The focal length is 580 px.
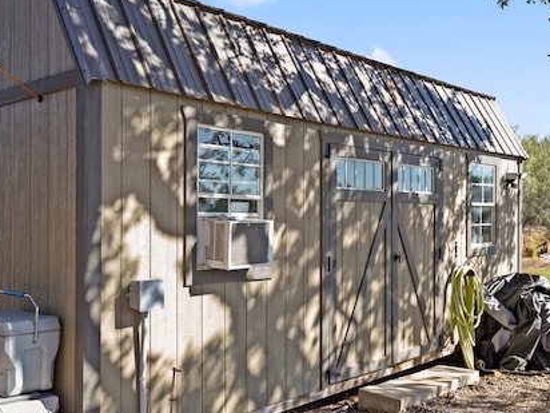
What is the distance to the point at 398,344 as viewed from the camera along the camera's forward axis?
6082 mm

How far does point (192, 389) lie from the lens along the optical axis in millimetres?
4035

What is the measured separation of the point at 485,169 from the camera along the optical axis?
7654 millimetres

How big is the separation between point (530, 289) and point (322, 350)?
3.22 metres

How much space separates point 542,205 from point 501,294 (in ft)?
73.8

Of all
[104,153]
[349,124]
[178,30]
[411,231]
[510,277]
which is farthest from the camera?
[510,277]

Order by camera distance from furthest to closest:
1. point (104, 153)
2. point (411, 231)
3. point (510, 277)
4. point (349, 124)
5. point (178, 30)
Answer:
point (510, 277) > point (411, 231) > point (349, 124) > point (178, 30) > point (104, 153)

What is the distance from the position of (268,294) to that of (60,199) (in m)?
1.80

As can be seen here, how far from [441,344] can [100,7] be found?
5187mm

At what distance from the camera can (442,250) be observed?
6749mm

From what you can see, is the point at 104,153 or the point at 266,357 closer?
the point at 104,153

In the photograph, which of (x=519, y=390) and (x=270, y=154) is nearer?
(x=270, y=154)

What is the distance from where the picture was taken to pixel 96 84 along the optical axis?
344cm

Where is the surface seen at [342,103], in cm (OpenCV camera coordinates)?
(63, -96, 541)

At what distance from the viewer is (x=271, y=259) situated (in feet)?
14.7

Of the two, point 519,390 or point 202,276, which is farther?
point 519,390

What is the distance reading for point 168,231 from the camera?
3847 mm

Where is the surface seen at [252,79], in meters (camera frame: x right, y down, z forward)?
(-0.18, -1.01, 4.56)

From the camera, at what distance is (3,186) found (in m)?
4.13

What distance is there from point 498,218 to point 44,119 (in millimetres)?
6183

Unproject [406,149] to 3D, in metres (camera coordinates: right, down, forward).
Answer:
(1.38, -0.61, 6.12)

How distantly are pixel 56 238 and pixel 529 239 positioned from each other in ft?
77.7

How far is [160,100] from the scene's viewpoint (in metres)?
3.81
